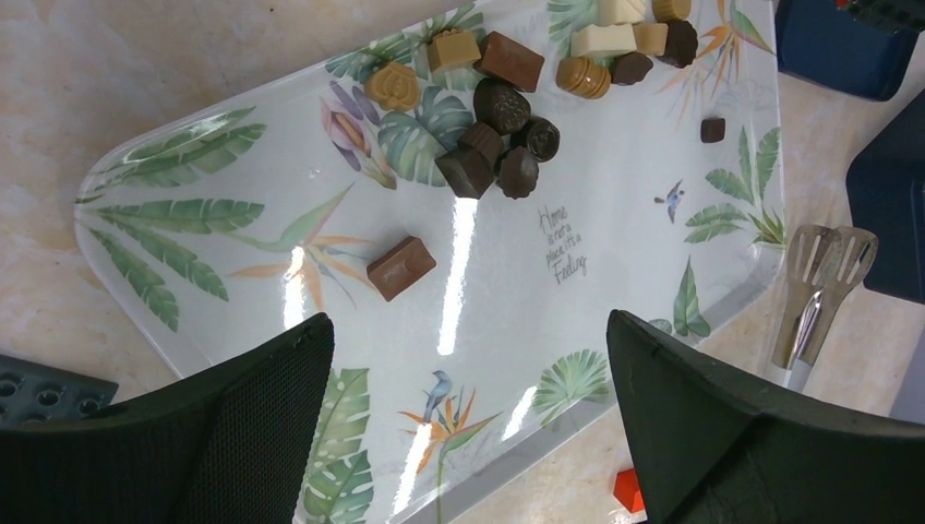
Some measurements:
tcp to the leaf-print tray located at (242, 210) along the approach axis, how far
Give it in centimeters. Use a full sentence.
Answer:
The forward offset of the leaf-print tray located at (242, 210) from the gripper's fingertips along the tool axis is 9.2 centimeters.
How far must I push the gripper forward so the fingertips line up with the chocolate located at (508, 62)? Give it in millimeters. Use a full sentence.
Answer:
Along the gripper's pointing direction, the chocolate located at (508, 62) lies ahead of the fingertips by 169 millimeters.
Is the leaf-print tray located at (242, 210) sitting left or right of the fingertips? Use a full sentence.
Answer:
The lateral correction needed for the leaf-print tray located at (242, 210) is to the left.
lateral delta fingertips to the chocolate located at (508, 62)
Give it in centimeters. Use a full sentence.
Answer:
The off-center distance of the chocolate located at (508, 62) from the gripper centerline is 2.1 centimeters to the right.
